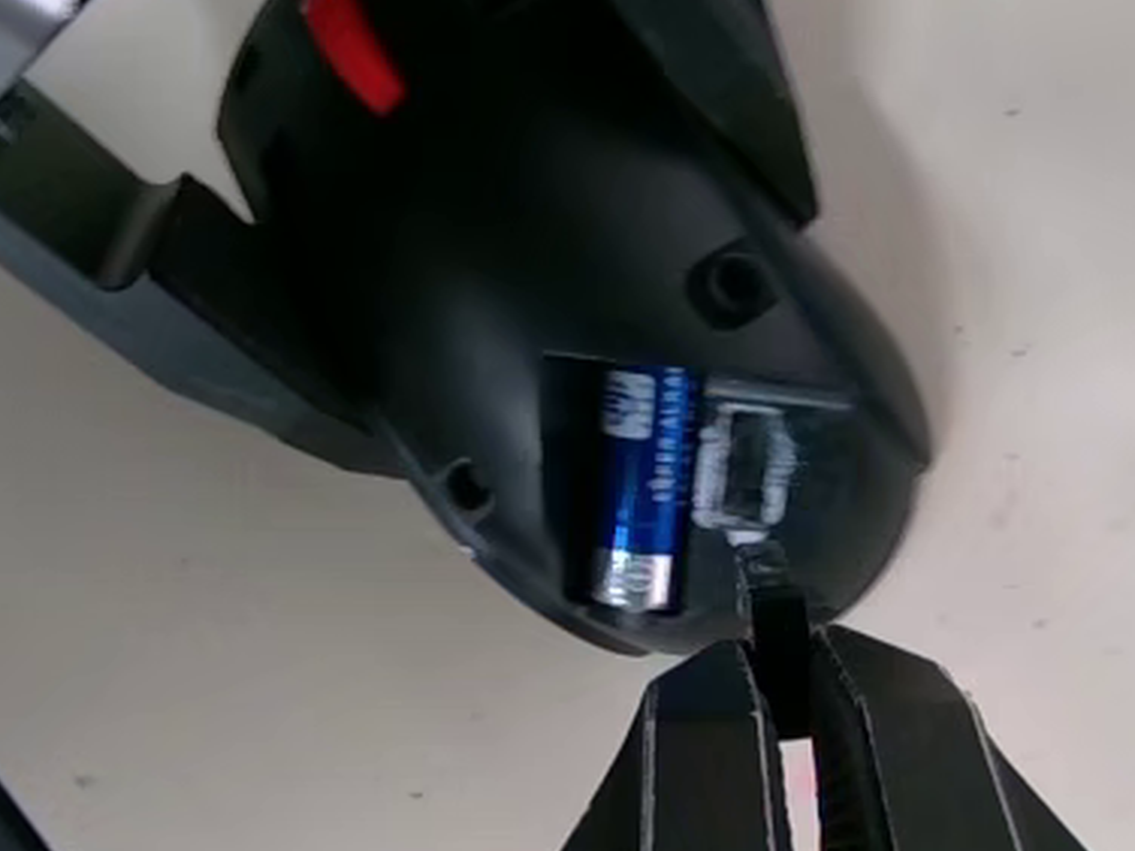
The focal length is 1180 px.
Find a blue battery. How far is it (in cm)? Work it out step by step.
Location: (647, 423)
Edges: (637, 611), (651, 370)
Size in the image = sqrt((651 - 637)**2 + (611 - 370)**2) = 241 px
Actual size ~ 3.0 cm
Distance from the camera = focal length * actual size / size in the image = 1180 * 3.0 / 241 = 14.7 cm
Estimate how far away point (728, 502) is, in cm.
14.1
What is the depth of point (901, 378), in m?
0.140
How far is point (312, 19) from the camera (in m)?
0.133
